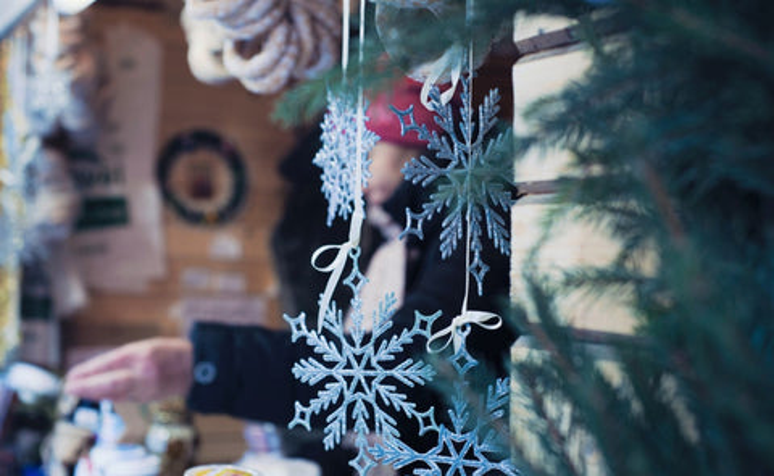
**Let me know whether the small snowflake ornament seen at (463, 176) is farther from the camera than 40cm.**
Yes

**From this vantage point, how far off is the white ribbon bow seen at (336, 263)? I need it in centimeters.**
67.0cm

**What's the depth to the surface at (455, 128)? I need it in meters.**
0.656m

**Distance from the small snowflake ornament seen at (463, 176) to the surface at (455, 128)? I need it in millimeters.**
25mm

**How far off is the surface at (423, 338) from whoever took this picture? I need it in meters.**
0.665m

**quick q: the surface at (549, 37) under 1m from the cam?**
Yes

